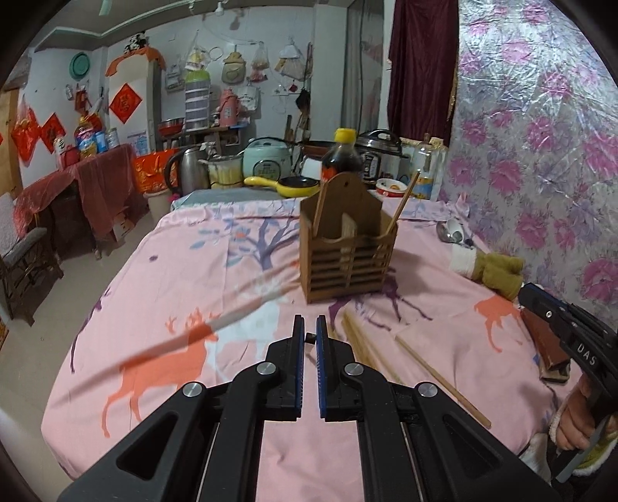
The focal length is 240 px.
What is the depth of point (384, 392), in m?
0.065
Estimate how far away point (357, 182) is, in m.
0.360
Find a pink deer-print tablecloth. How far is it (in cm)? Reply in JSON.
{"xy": [174, 278], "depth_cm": 41.3}
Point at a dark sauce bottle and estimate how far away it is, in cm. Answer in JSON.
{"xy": [342, 155], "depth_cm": 35.6}
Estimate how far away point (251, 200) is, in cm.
77.2
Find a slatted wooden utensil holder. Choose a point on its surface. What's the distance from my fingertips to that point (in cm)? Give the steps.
Where the fingertips would meet: at (309, 324), depth ≈ 13.1 cm
Slatted wooden utensil holder: at (348, 251), depth ≈ 35.7 cm
Forward = object depth - fingertip depth = 35.7 - 13.1 = 22.6 cm
Right of the fingertips ≈ 5.7 cm
Down from the fingertips ≈ -5.2 cm
Straight-line distance = √(forward² + right² + down²) = √(22.6² + 5.7² + (-5.2)²) = 23.9 cm
